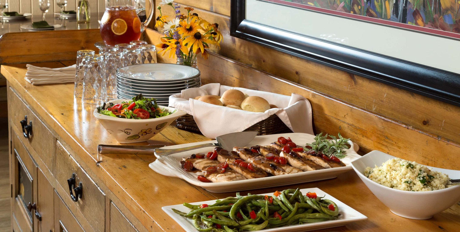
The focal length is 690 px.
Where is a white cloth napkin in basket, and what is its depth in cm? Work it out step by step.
Position in the image: (239, 117)
Edges: (169, 105), (311, 115)
Size in pixels = √((311 - 169)² + (115 - 105)²) = 142 px
Real size ≈ 38.0 cm
Depth = focal length · real size / size in pixels = 690 · 38.0 / 142 = 184.6 cm
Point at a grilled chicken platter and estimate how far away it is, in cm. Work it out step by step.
Position in the image: (258, 161)
Edges: (182, 166), (337, 157)
Size in pixels = √((337 - 182)² + (166 - 157)²) = 155 px
Real size ≈ 36.0 cm
Depth = focal length · real size / size in pixels = 690 · 36.0 / 155 = 160.3 cm
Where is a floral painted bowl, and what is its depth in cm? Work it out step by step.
Position in the image: (136, 126)
Edges: (104, 126), (186, 114)
Size in pixels = √((186 - 104)² + (126 - 114)²) = 83 px
Real size ≈ 21.4 cm
Depth = focal length · real size / size in pixels = 690 · 21.4 / 83 = 177.9 cm
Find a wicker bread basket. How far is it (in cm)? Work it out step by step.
Position in the image: (258, 126)
Edges: (176, 124), (291, 131)
Size in pixels = √((291 - 176)² + (131 - 124)²) = 115 px
Real size ≈ 31.4 cm
Depth = focal length · real size / size in pixels = 690 · 31.4 / 115 = 188.4 cm
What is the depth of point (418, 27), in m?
1.581
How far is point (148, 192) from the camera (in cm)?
154.8
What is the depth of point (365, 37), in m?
1.722
